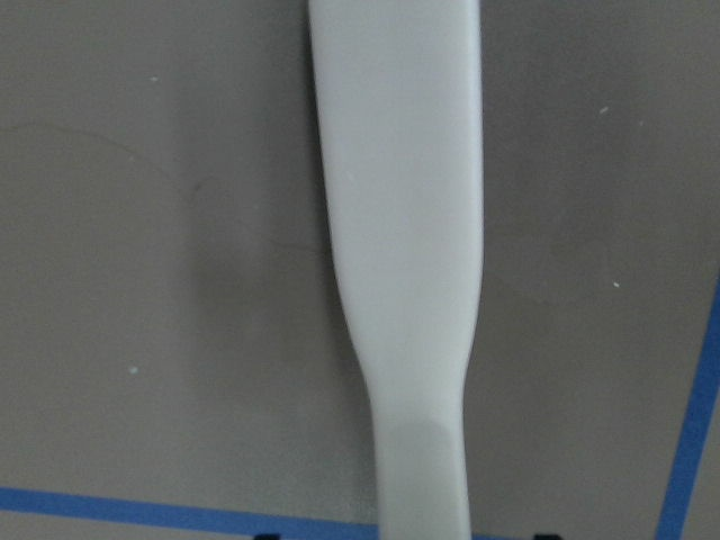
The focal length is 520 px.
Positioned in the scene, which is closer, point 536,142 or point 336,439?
point 536,142

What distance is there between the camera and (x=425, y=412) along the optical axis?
152 millimetres

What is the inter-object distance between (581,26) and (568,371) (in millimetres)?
119

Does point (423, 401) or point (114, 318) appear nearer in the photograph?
point (423, 401)

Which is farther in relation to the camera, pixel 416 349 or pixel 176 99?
pixel 176 99

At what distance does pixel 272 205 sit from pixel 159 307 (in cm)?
5.7

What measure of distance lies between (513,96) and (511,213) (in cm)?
3.9

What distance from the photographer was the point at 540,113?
17.4 cm

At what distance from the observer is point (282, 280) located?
0.187 metres

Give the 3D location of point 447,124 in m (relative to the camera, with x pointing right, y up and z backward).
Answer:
(0.024, 0.040, -0.143)

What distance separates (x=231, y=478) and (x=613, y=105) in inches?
7.64

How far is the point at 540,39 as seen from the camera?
170 millimetres

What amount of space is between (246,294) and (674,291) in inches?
6.03

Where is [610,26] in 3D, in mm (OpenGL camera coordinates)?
(81, 79, -168)

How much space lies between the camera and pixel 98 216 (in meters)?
0.183

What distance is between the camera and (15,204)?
18.3 cm

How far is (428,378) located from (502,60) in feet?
0.348

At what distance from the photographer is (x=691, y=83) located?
171 mm

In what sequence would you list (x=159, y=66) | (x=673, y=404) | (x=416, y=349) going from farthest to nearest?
(x=673, y=404)
(x=159, y=66)
(x=416, y=349)

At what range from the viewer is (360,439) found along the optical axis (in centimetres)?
19.9

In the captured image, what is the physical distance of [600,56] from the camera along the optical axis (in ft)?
0.559

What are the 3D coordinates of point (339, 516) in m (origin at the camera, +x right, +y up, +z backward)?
(-0.009, -0.098, -0.205)

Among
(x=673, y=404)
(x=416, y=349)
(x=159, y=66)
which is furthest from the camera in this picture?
(x=673, y=404)
